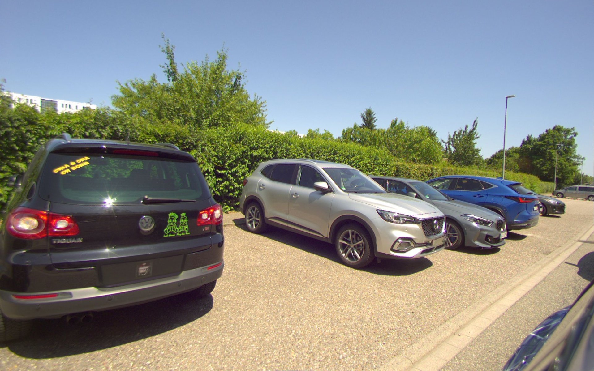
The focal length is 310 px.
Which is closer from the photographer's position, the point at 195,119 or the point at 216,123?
the point at 195,119

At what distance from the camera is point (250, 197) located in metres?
6.97

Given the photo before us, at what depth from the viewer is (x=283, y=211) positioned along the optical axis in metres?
6.14

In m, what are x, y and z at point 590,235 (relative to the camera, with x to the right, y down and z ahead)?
(9.62, 1.68, 9.93)

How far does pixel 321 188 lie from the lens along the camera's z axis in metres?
5.34

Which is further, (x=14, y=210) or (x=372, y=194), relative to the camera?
(x=372, y=194)

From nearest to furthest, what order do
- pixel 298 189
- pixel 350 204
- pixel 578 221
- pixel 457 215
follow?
pixel 350 204 < pixel 298 189 < pixel 457 215 < pixel 578 221

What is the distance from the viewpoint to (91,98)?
7.21 m

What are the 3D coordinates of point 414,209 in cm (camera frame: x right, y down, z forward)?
(182, 39, 460)

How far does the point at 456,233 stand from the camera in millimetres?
6515

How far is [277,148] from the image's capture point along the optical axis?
9.66m

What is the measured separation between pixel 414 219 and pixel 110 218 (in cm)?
392

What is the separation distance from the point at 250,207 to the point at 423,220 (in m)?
3.76

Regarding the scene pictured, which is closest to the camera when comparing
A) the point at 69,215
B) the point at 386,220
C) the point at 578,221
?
the point at 69,215

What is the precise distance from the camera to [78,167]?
2.37 metres

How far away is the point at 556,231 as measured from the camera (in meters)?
10.1

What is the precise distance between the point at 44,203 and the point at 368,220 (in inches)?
152

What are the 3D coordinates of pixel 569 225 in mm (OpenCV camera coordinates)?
(10524, 1594, 11711)

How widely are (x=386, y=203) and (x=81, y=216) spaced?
12.7 feet

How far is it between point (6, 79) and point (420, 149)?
19627mm

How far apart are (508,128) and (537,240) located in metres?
21.5

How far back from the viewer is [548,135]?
6849cm

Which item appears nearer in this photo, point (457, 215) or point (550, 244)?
point (457, 215)
